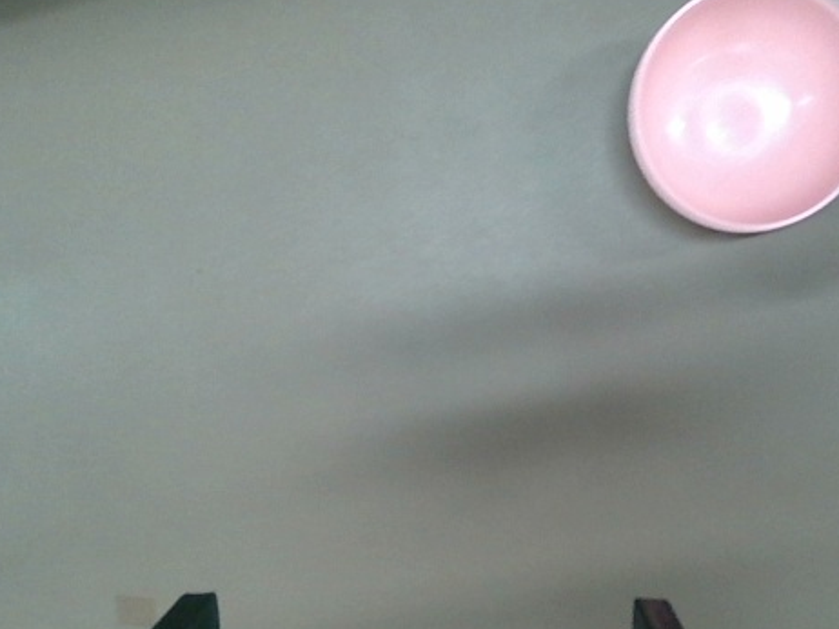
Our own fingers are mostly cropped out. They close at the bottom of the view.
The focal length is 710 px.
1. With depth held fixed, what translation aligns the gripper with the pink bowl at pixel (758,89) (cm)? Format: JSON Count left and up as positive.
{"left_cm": -18.3, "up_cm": 19.0}
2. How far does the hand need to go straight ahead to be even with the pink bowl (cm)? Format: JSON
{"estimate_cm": 28.1}
